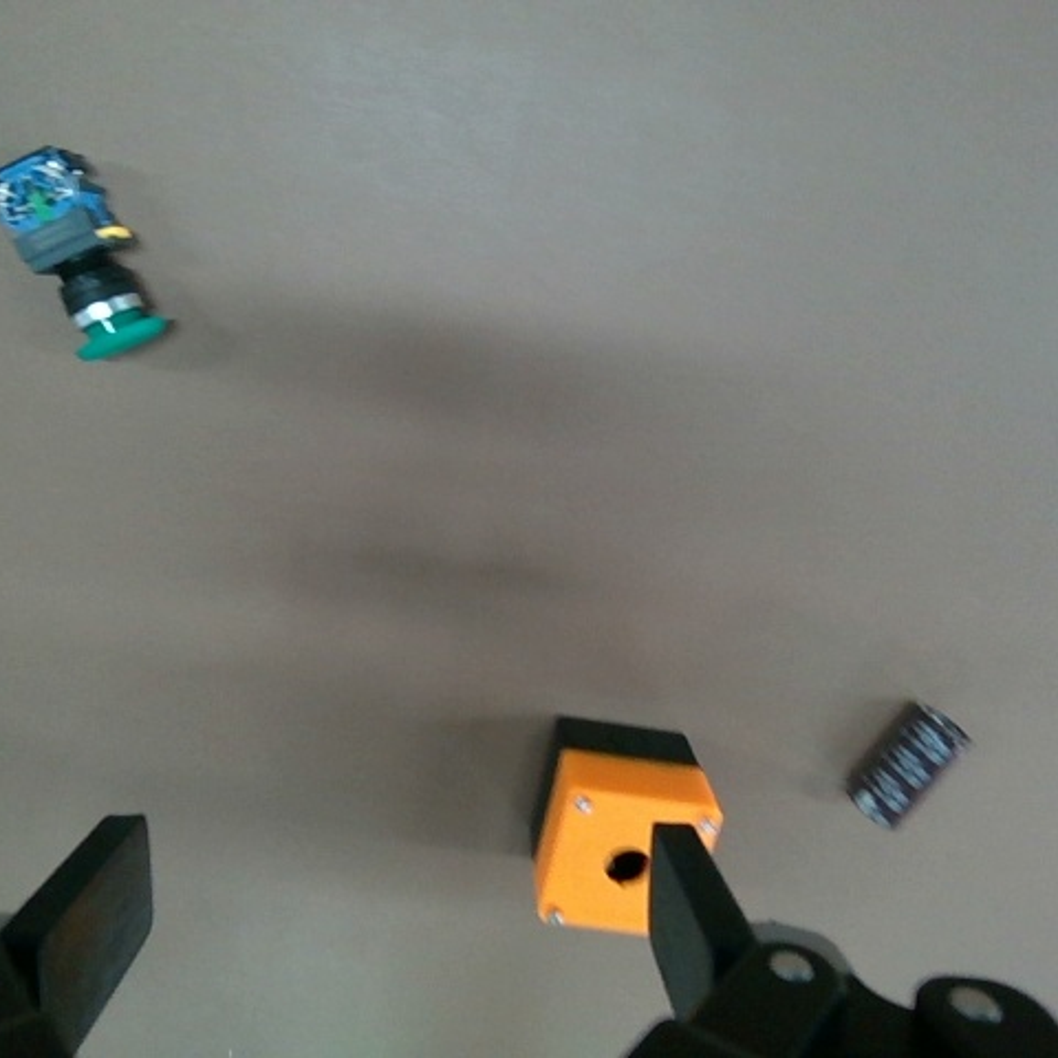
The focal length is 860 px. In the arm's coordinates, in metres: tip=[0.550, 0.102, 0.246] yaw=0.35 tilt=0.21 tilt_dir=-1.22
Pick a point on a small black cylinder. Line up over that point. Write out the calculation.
Small black cylinder: at (922, 743)
Where the gripper would land: (434, 492)
Error right in the image ≈ 0.243 m
Error up in the image ≈ -0.129 m
Image right, in the arm's axes = (cos(yaw), sin(yaw)) = (cos(0.35), sin(0.35)) = (0.939, 0.343)
Image up, in the arm's axes = (-sin(yaw), cos(yaw)) = (-0.343, 0.939)
Move = error right · image right + error up · image up = 0.243 · (0.939, 0.343) + (-0.129) · (-0.343, 0.939) = (0.272, -0.038) m
Target = tip + move = (0.550, 0.102) + (0.272, -0.038) = (0.822, 0.064) m
Distance to move = √(0.272² + (-0.038)²) = 0.275 m
Lined up before moving (within 0.02 m)? 0.275 ≥ 0.02, so no
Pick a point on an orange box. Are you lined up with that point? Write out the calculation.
Orange box: at (622, 781)
Where the gripper would land: (434, 492)
Error right in the image ≈ 0.086 m
Error up in the image ≈ -0.128 m
Image right, in the arm's axes = (cos(yaw), sin(yaw)) = (cos(0.35), sin(0.35)) = (0.939, 0.343)
Image up, in the arm's axes = (-sin(yaw), cos(yaw)) = (-0.343, 0.939)
Move = error right · image right + error up · image up = 0.086 · (0.939, 0.343) + (-0.128) · (-0.343, 0.939) = (0.125, -0.091) m
Target = tip + move = (0.550, 0.102) + (0.125, -0.091) = (0.675, 0.011) m
Distance to move = √(0.125² + (-0.091)²) = 0.155 m
Lined up (within 0.02 m)? 0.155 ≥ 0.02, so no
